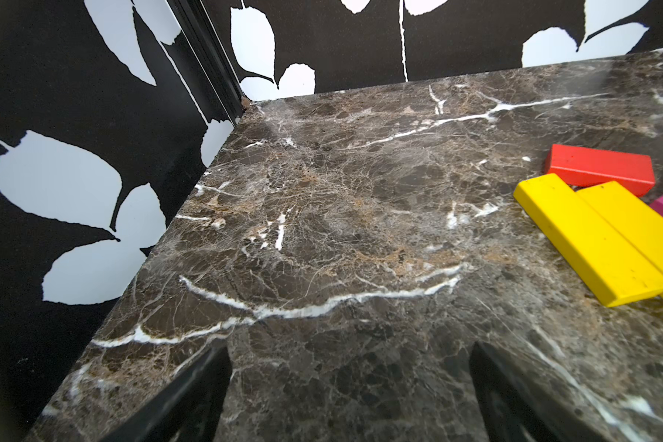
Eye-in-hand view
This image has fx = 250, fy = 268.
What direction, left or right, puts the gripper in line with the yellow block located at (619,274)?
Right
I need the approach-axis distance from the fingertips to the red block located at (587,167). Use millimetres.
Roughly 126 millimetres
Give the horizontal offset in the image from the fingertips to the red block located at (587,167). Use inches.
Right by 7.4 inches
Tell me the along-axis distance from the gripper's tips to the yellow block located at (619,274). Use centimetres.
Roughly 4.9 centimetres
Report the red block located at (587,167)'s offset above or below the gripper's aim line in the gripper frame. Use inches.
Up by 1.2 inches
